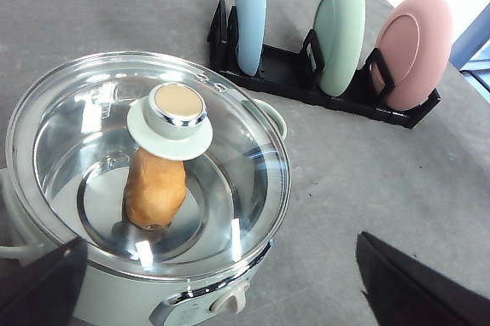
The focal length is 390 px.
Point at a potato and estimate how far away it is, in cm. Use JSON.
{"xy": [154, 190], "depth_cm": 35.5}
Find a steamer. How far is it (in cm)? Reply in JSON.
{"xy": [115, 289], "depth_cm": 27.6}
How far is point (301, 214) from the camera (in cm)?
52.7
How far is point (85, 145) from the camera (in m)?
0.404
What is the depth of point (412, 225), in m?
0.583
